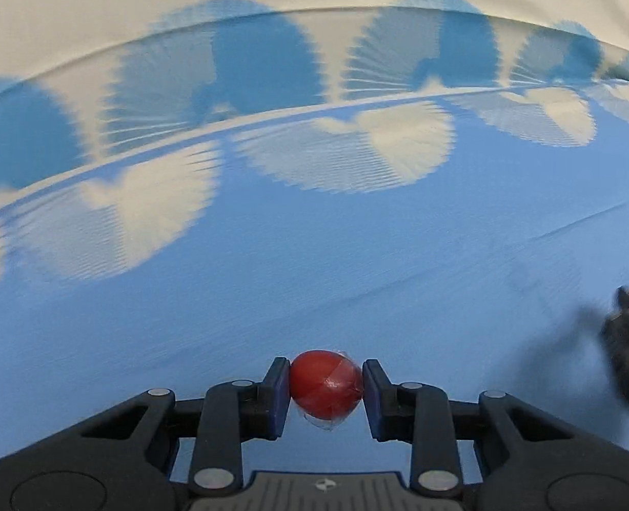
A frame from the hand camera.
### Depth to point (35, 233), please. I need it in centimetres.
37.1

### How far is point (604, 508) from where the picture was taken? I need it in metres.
0.038

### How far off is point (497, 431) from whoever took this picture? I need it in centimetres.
7.3

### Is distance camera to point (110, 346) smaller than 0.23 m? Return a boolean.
false

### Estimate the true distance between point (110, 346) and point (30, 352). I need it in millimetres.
102

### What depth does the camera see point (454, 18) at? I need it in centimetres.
43.3

